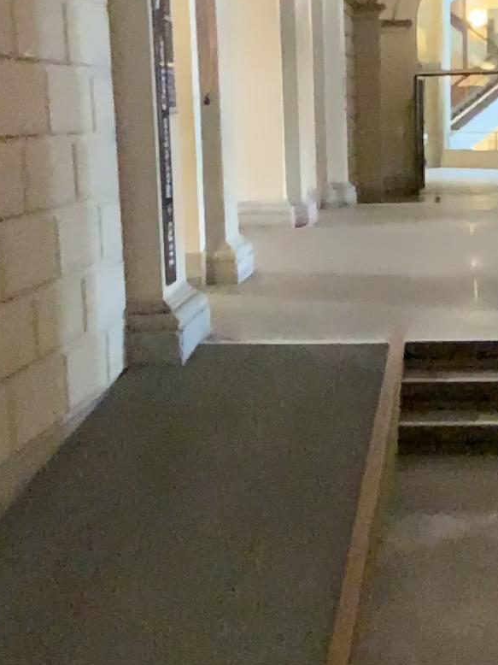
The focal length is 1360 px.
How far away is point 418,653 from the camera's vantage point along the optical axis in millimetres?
3866

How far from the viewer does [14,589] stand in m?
4.14

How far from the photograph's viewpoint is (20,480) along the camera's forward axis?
4.95 metres

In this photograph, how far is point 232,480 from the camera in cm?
494

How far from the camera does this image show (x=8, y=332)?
4.88 meters
